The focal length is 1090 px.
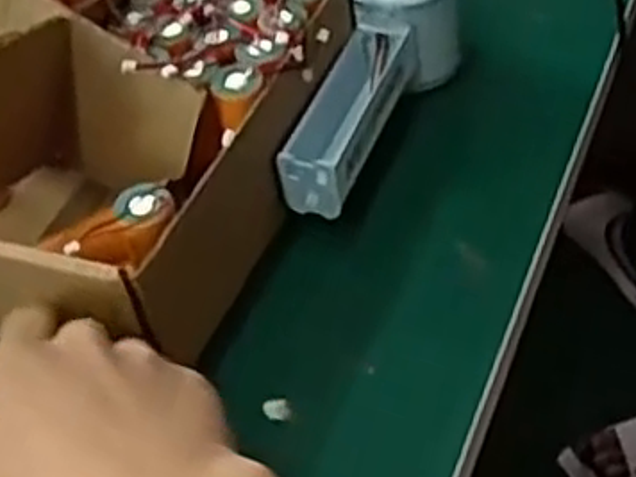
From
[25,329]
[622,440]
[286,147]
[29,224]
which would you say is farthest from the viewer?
[622,440]

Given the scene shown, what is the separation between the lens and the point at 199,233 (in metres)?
0.410

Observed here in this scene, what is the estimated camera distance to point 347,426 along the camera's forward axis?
0.408 m

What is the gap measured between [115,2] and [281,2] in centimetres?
7.4

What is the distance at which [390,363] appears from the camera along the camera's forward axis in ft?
1.371

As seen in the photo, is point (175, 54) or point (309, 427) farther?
point (175, 54)

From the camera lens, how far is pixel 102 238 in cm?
37.9

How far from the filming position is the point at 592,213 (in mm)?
1421

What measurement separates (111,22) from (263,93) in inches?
3.30

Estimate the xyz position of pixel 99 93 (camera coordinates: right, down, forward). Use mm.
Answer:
(-91, -60, 457)

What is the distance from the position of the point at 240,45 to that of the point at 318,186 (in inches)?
2.65

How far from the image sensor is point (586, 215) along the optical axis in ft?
4.646

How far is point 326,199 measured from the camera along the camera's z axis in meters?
0.456

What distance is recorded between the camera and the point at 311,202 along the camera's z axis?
46.2cm

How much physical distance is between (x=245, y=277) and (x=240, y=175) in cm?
5.0

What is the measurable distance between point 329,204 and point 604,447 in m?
0.805

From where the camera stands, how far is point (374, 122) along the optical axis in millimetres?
477

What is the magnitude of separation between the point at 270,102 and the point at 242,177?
0.033m

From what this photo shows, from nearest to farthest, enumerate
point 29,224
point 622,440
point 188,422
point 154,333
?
1. point 188,422
2. point 154,333
3. point 29,224
4. point 622,440

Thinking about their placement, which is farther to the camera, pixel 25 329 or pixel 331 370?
pixel 331 370

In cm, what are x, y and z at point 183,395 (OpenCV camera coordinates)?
(-3.9, 4.6, 32.6)

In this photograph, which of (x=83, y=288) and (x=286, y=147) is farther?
(x=286, y=147)

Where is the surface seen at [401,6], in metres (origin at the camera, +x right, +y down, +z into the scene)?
(0.038, -0.106, 0.492)
